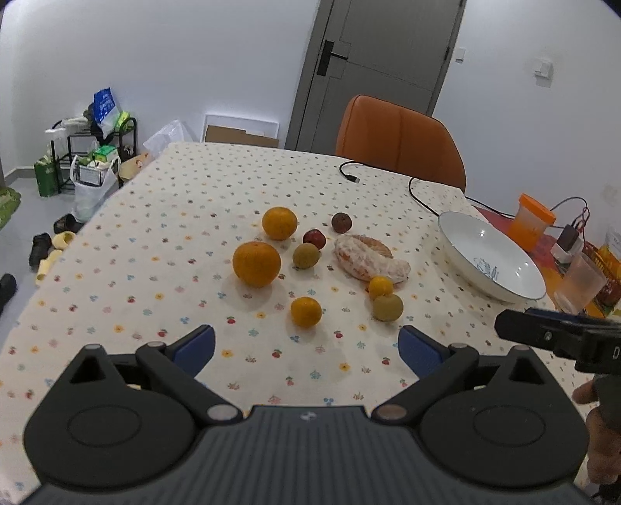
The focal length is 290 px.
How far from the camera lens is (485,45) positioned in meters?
1.043

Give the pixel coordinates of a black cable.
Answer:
[351,177]

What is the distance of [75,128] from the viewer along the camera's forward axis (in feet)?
4.090

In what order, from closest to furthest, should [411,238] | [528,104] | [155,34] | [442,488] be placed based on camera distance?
1. [442,488]
2. [411,238]
3. [528,104]
4. [155,34]

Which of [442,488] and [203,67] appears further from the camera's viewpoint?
[203,67]

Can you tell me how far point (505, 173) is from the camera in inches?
41.05

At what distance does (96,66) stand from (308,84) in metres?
1.415

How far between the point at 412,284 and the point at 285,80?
160.7 centimetres

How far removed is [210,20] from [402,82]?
1.232 meters

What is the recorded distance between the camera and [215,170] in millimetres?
439

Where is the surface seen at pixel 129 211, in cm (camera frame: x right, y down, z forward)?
(-22.0, -6.0, 30.3)

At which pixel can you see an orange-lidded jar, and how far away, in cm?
(529, 221), 48.6 cm

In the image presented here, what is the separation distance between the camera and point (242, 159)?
0.501 metres

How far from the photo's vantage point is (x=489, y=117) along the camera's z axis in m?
1.123

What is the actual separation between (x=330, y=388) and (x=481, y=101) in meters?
1.621

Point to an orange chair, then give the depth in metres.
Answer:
(399,143), 0.767 metres

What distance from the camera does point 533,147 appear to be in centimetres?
86.3

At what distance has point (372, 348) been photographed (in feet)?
0.764

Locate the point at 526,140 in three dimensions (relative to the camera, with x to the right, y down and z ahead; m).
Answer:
(0.938, -0.511, 0.897)

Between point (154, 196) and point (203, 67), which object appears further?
point (203, 67)

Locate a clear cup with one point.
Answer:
[580,280]

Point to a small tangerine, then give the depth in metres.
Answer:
(306, 312), 0.229 metres

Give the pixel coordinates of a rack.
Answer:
(70, 147)
